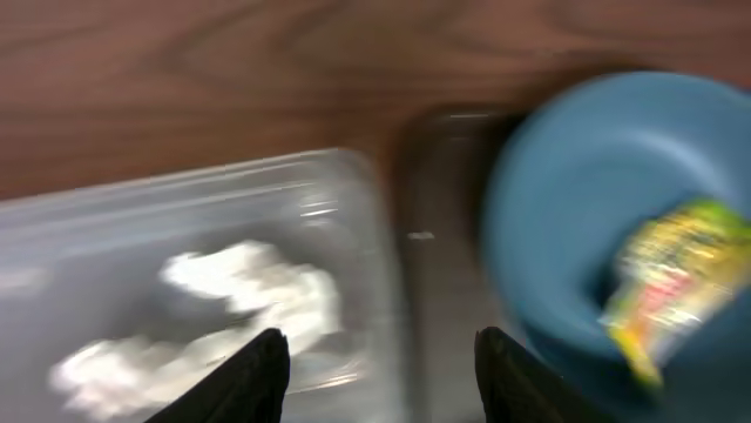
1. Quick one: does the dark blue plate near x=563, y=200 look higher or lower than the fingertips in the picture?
higher
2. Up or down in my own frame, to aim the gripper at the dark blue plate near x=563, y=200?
down
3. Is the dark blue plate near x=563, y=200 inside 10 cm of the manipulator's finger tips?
no
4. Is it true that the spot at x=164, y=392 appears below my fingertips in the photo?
yes
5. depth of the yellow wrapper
23.8 cm
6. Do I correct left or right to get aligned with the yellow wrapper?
right
